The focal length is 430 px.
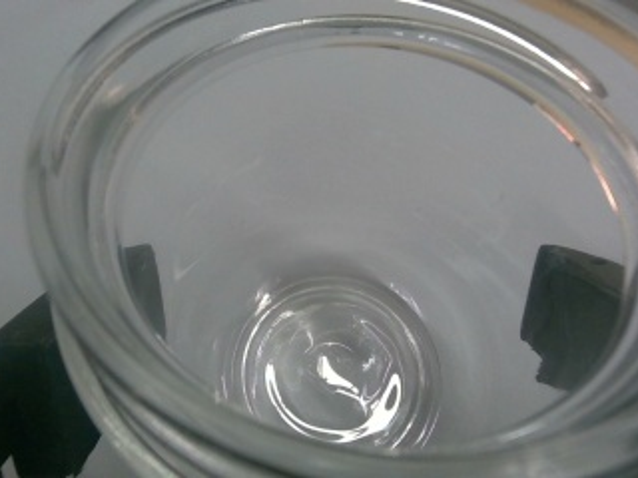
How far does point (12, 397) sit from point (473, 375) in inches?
5.21

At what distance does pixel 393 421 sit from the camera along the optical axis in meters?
0.125

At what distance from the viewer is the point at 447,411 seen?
13.4 centimetres

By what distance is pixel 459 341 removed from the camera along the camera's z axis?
0.520 feet

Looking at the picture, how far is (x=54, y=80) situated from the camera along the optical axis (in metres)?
0.203

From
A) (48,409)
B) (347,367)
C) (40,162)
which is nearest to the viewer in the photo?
(48,409)

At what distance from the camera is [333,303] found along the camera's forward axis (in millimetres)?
156

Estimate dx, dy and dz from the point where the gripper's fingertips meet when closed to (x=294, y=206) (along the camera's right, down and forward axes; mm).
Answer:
(-15, -20, 72)

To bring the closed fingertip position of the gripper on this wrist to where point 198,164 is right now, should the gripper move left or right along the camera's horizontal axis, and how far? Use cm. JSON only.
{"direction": "left", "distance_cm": 5.8}

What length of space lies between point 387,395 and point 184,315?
0.247ft

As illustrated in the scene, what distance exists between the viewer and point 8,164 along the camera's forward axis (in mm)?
176

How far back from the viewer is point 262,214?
0.181 m

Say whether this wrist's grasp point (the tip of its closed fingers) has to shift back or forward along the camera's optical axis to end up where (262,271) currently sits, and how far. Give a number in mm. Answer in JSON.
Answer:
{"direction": "forward", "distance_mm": 53}

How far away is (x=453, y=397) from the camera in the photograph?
0.139 metres

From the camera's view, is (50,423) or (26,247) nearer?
(50,423)

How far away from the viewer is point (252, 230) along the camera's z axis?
0.176 m

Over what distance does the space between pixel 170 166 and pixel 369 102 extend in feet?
0.341

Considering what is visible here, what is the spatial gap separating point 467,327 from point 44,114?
20.4cm

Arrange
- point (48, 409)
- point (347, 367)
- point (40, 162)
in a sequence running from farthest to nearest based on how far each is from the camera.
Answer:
1. point (40, 162)
2. point (347, 367)
3. point (48, 409)

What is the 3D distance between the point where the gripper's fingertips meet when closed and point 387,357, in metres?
0.046

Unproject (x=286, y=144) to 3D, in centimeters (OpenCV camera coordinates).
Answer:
(-1.5, -4.4, 20.2)

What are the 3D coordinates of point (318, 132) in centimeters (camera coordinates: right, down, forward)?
(-0.1, -5.1, 20.7)

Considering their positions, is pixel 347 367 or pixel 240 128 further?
pixel 240 128

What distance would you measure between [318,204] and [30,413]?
0.139m

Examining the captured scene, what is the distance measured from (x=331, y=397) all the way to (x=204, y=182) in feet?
0.352

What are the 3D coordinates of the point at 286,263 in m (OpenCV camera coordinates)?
(-0.013, 0.010, 0.168)

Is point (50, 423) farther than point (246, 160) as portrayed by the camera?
No
